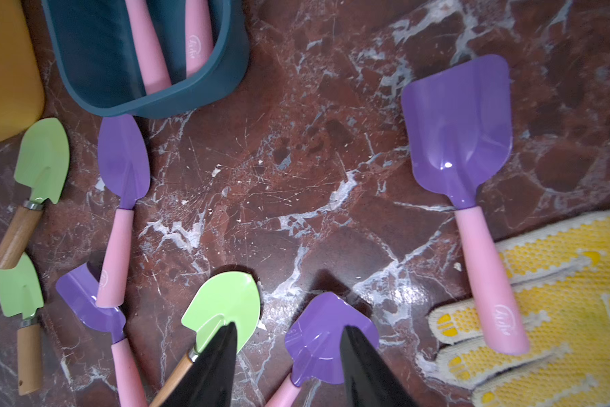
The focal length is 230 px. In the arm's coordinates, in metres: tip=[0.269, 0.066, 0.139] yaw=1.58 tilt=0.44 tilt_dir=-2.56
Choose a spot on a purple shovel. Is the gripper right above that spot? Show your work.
Purple shovel: pixel (313, 335)
Spot straight below the gripper: (322, 246)
Gap right in the picture: about -0.005 m
Gap up in the picture: about -0.081 m
Picture right, in the arm's axes = (cos(yaw), sin(yaw)) = (cos(1.58), sin(1.58)) = (-0.009, 1.000)
Picture up, in the arm's axes = (-sin(yaw), cos(yaw)) = (-1.000, -0.009)
Move = gap right * picture right + gap up * picture up = -0.005 * (-0.009, 1.000) + (-0.081) * (-1.000, -0.009) = (0.081, -0.004) m
Goal = tip + move = (0.269, 0.066) + (0.081, -0.004) = (0.350, 0.062) m
Distance to move = sqrt(0.081^2 + (-0.004)^2) = 0.081 m
Lined up (within 0.02 m)? 0.081 >= 0.02, so no
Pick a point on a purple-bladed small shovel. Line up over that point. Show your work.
Purple-bladed small shovel: pixel (124, 167)
Spot straight below the gripper: (322, 246)
Gap right in the picture: about -0.230 m
Gap up in the picture: about 0.072 m
Picture right, in the arm's axes = (cos(yaw), sin(yaw)) = (cos(1.58), sin(1.58)) = (-0.009, 1.000)
Picture up, in the arm's axes = (-sin(yaw), cos(yaw)) = (-1.000, -0.009)
Move = gap right * picture right + gap up * picture up = -0.230 * (-0.009, 1.000) + 0.072 * (-1.000, -0.009) = (-0.070, -0.231) m
Goal = tip + move = (0.269, 0.066) + (-0.070, -0.231) = (0.199, -0.165) m
Distance to move = sqrt((-0.070)^2 + (-0.231)^2) = 0.241 m
Lined up before moving (within 0.02 m)? 0.241 >= 0.02, so no
